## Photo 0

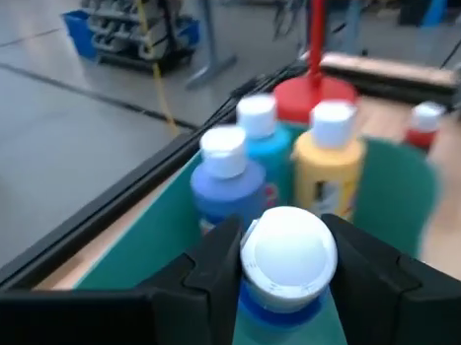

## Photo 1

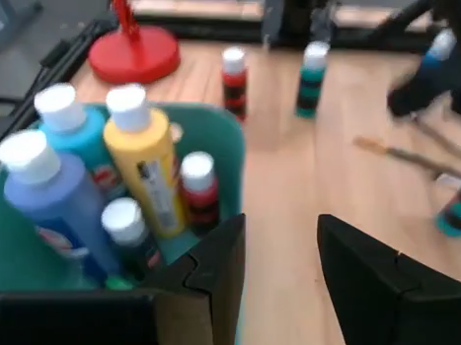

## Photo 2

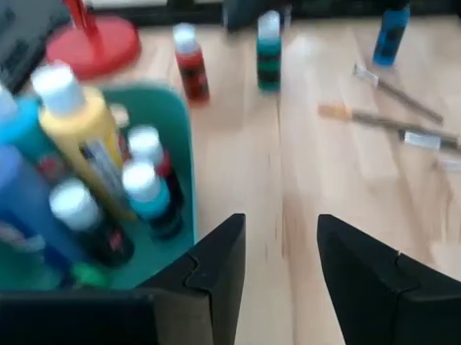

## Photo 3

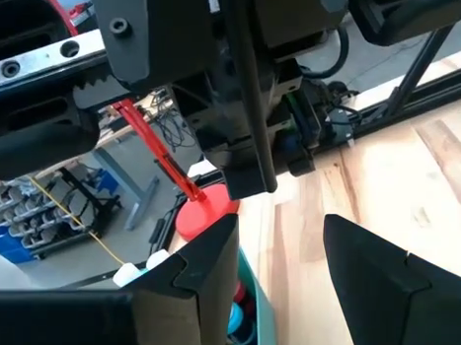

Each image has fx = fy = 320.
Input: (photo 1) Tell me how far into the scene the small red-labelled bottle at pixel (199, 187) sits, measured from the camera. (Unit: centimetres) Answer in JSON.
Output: {"result_cm": 27.6}
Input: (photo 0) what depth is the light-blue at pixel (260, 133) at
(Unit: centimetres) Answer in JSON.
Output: {"result_cm": 22.6}
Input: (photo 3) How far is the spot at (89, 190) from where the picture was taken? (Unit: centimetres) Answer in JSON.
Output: {"result_cm": 319.5}
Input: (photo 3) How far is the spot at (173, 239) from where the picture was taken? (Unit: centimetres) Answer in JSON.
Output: {"result_cm": 70.4}
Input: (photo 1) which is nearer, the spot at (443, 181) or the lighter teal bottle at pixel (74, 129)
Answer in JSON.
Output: {"result": "lighter teal bottle at pixel (74, 129)"}
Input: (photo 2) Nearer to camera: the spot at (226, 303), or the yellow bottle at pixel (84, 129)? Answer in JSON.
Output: {"result": "spot at (226, 303)"}
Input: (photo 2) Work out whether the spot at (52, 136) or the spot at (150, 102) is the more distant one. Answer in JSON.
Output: {"result": "spot at (150, 102)"}
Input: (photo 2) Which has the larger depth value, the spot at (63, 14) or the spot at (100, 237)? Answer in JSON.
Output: {"result": "spot at (63, 14)"}
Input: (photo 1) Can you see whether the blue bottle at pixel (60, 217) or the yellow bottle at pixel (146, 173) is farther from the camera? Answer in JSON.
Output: {"result": "yellow bottle"}
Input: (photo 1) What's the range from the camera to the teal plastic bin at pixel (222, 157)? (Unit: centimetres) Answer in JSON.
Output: {"result_cm": 32.0}
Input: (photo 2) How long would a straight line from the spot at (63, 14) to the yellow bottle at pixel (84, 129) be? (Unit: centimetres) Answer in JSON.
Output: {"result_cm": 49.5}
